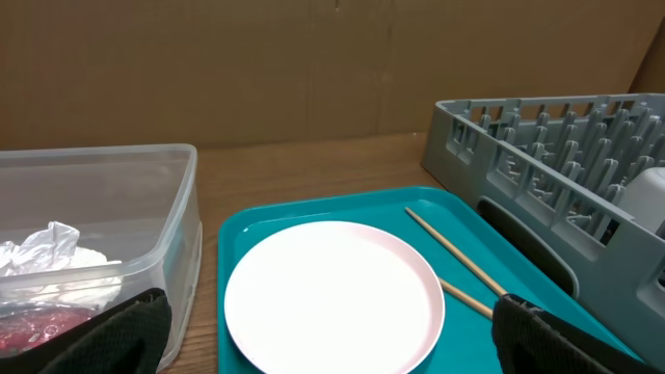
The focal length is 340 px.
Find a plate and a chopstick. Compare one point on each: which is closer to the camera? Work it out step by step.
Plate: pixel (336, 308), depth ≈ 29.6 cm
Chopstick: pixel (476, 270), depth ≈ 34.2 cm
Depths: 29.6 < 34.2
Closer to the camera: plate
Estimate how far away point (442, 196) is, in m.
0.453
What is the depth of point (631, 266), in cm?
27.6
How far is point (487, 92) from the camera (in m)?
0.690
